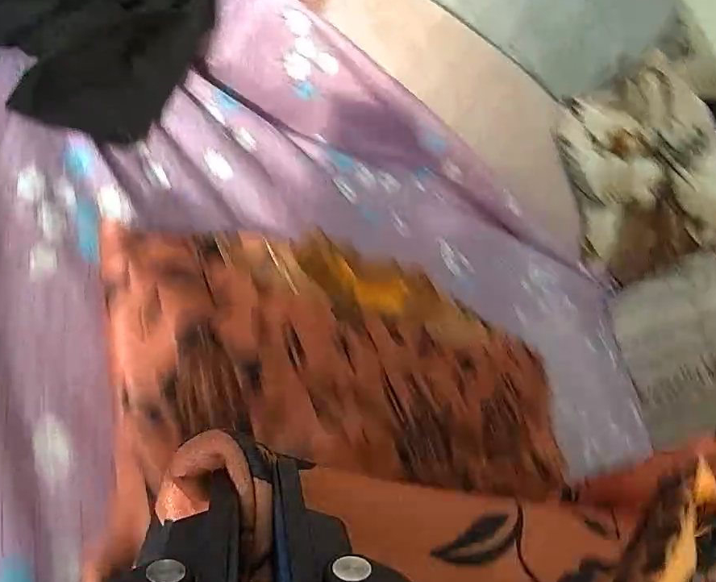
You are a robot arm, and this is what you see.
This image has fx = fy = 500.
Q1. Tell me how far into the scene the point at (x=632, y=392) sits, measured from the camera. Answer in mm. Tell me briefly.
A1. From where the picture was taken, the point at (x=632, y=392) is about 802 mm away.

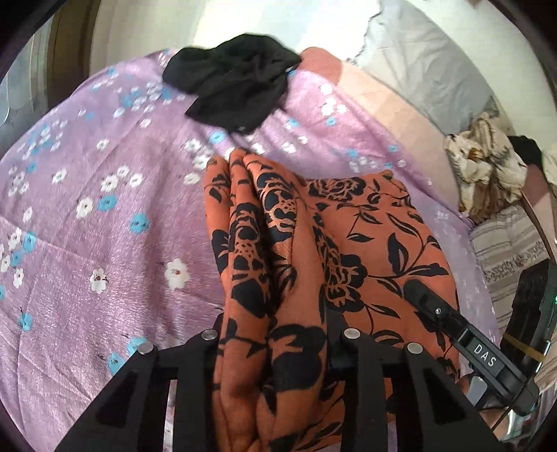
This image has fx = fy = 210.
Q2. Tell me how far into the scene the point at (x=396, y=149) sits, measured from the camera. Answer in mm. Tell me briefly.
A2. From where the picture was taken, the point at (x=396, y=149) is about 432 mm away.

